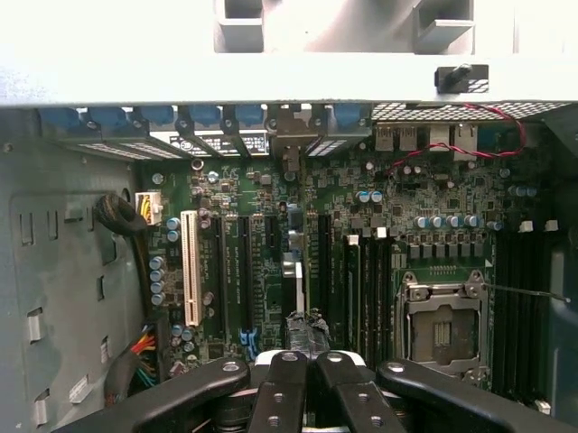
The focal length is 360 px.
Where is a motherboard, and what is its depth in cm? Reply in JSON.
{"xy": [368, 239], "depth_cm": 26.9}
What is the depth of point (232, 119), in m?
0.160
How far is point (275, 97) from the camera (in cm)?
12.2
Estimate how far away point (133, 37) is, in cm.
27.2
